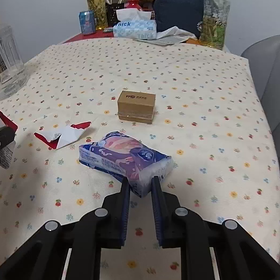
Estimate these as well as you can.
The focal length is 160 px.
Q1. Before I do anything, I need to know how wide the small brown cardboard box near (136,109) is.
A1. About 4.7 cm, judging by the image.

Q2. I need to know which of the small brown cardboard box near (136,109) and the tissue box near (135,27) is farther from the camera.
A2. The tissue box.

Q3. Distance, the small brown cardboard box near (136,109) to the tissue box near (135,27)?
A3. roughly 38.5 cm

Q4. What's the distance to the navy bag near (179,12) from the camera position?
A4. It's 43.8 cm away.

